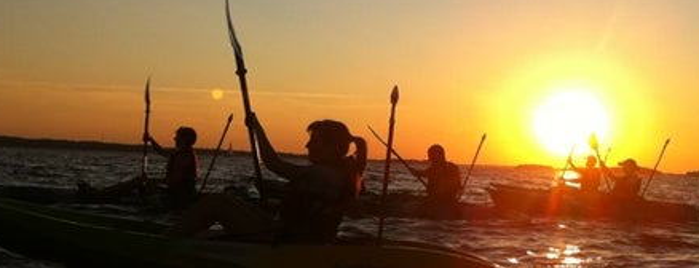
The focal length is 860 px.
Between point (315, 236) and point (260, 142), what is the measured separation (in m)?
1.31

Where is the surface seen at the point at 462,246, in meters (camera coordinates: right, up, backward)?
(2.18, -2.18, -16.51)

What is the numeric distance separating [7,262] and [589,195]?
18550 mm

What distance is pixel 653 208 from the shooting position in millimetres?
26436

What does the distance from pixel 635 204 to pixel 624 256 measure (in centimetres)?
1092

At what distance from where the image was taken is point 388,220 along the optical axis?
22116mm

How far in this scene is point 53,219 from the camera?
10.5 meters

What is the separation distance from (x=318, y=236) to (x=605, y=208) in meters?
18.0

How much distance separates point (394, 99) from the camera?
10362 mm

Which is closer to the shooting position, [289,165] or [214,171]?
[289,165]

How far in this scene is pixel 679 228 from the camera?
23.9 meters

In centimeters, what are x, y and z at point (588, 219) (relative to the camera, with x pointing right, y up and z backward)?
(730, -262, -2585)

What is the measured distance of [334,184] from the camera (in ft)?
31.8

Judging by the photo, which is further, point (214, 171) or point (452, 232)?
point (214, 171)

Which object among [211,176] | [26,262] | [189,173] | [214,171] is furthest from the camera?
[214,171]

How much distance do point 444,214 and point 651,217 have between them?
28.4 ft

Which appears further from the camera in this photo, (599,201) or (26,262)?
(599,201)

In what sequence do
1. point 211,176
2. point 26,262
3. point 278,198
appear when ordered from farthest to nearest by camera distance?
point 211,176 > point 278,198 > point 26,262

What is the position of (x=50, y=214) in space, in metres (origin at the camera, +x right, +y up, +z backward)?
(-3.79, -1.02, -11.19)

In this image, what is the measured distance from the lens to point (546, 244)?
17336mm

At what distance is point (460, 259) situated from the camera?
1036 centimetres

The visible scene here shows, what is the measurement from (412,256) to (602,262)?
5.74 meters

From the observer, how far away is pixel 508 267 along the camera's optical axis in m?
13.4
